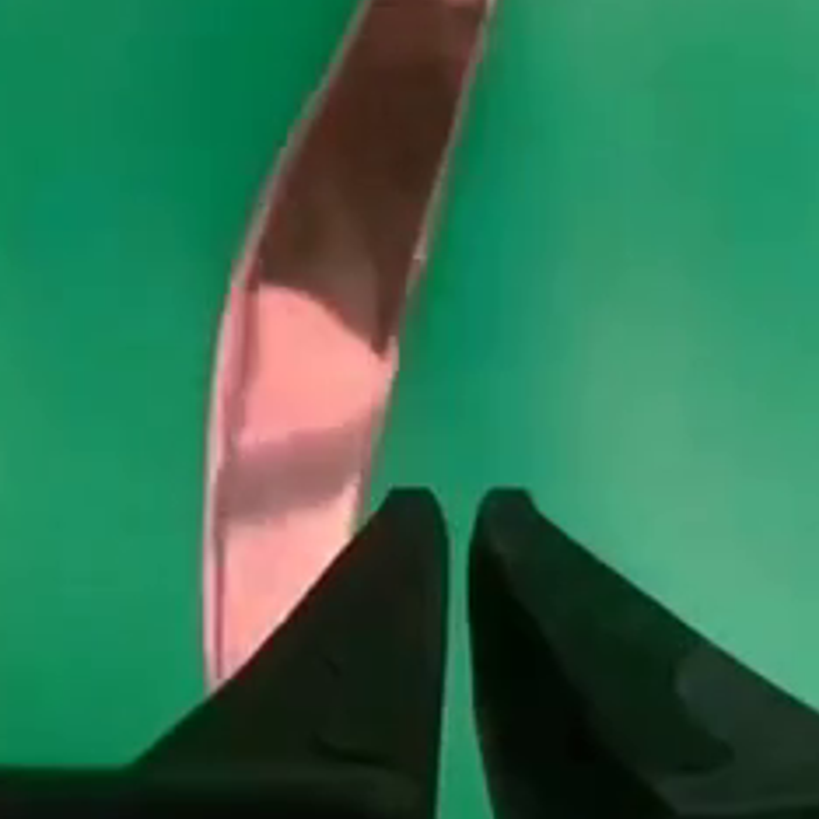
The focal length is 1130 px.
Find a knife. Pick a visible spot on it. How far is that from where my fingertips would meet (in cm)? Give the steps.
Where the fingertips would meet: pixel (457, 527), depth ≈ 10.9 cm
Knife: pixel (337, 295), depth ≈ 12.7 cm
Forward = object depth - fingertip depth = 12.7 - 10.9 = 1.8 cm
Right of the fingertips ≈ -1.2 cm
Down from the fingertips ≈ -2.3 cm
Distance = √(forward² + right² + down²) = √(1.8² + (-1.2)² + (-2.3)²) = 3.2 cm
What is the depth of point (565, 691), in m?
0.071
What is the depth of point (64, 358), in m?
0.131
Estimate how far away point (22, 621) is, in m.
0.146
